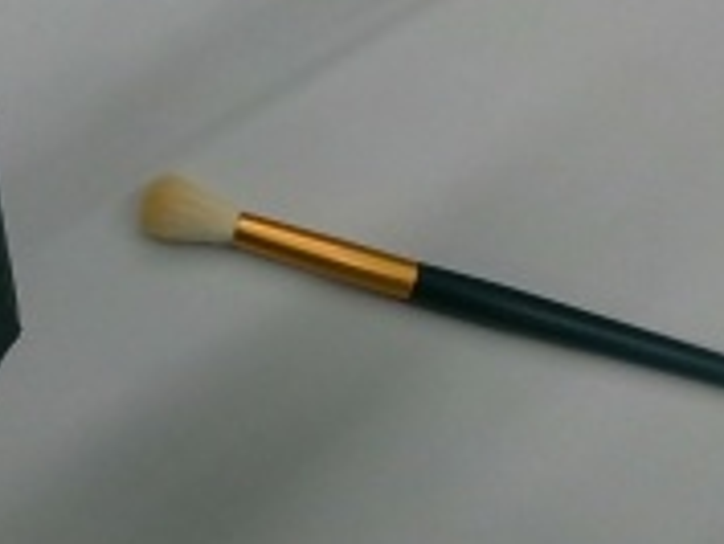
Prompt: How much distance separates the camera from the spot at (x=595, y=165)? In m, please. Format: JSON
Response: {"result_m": 0.190}

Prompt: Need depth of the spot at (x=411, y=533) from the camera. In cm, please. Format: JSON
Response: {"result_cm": 16.5}

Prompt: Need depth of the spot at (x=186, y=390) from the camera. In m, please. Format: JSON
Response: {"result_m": 0.164}

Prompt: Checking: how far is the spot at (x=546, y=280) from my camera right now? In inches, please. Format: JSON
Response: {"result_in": 7.2}

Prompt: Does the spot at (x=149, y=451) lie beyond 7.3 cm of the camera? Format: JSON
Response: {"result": true}

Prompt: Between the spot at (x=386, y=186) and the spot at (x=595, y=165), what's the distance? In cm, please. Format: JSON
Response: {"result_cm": 4.7}

